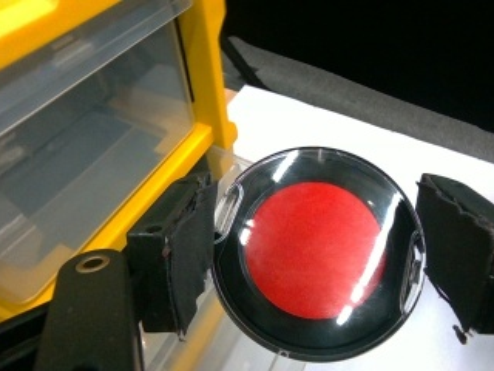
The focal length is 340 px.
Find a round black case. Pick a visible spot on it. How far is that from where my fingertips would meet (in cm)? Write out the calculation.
Where the fingertips would meet: at (314, 204), depth ≈ 11.2 cm
Round black case: at (317, 254), depth ≈ 7.9 cm
Forward = object depth - fingertip depth = 7.9 - 11.2 = -3.3 cm
Right of the fingertips ≈ -0.3 cm
Down from the fingertips ≈ 1.0 cm
Total distance = √(forward² + right² + down²) = √((-3.3)² + (-0.3)² + 1.0²) = 3.5 cm
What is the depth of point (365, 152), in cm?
47.4
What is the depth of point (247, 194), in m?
0.084
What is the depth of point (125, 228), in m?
0.153
